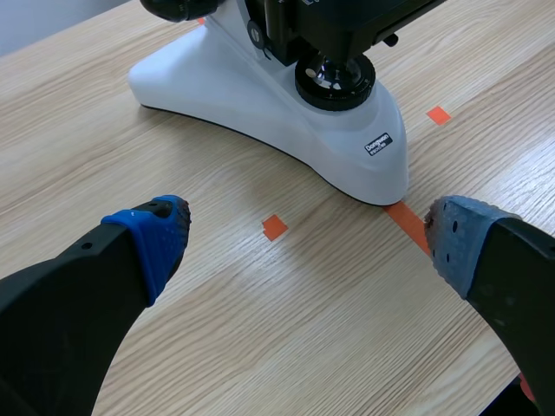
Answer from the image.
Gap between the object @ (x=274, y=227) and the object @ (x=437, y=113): 20 cm
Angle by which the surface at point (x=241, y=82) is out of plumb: 64°
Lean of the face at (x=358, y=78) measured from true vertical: 73°
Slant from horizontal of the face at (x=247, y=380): 0°
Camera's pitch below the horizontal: 63°
